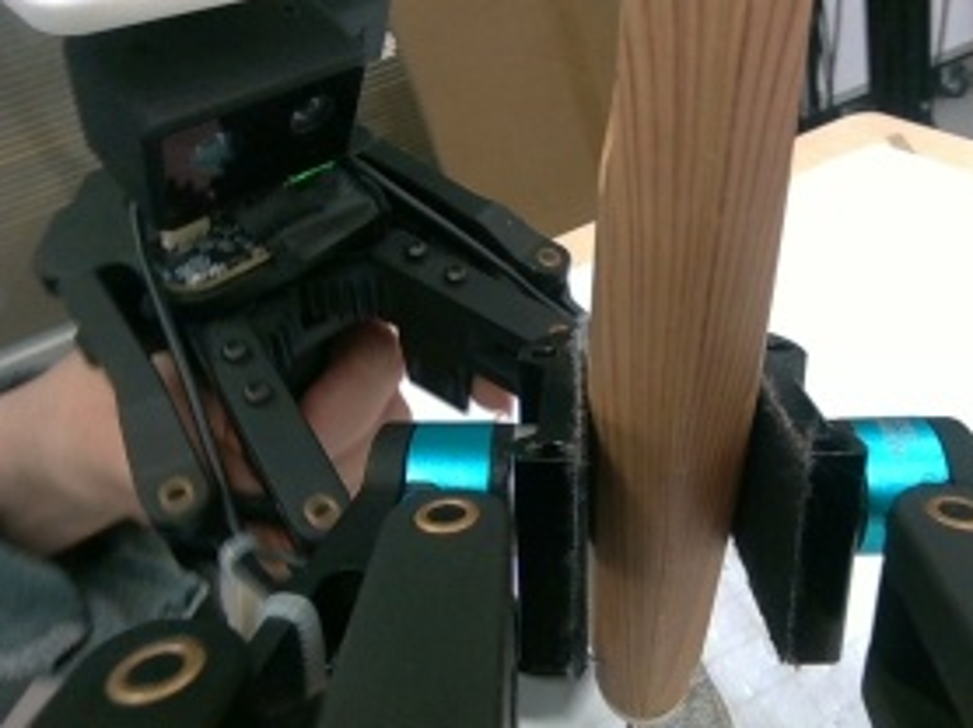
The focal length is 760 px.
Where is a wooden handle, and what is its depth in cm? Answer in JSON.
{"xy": [715, 19], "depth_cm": 6.3}
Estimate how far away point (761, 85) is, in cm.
6.6
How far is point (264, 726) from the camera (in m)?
0.06
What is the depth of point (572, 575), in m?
0.08
